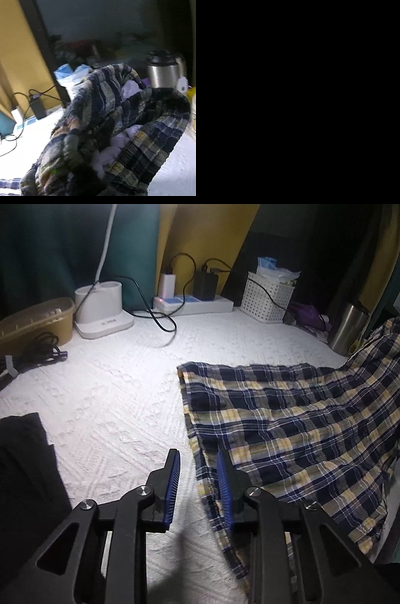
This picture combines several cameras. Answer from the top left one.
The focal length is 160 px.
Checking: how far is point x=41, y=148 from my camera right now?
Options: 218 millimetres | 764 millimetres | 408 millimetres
408 millimetres
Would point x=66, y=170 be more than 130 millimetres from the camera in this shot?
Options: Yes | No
No
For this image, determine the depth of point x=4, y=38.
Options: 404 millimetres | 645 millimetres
404 millimetres
